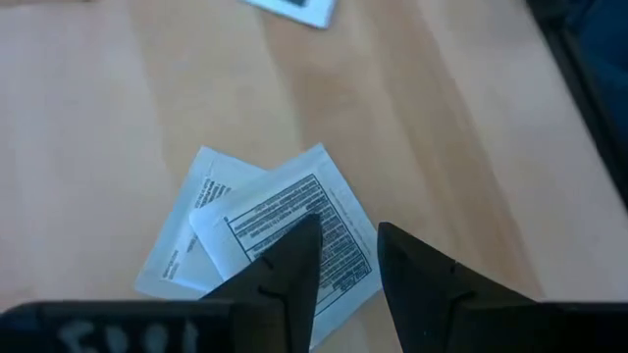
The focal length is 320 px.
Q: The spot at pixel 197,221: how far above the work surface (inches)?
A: 0.0
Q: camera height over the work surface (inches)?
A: 4.3
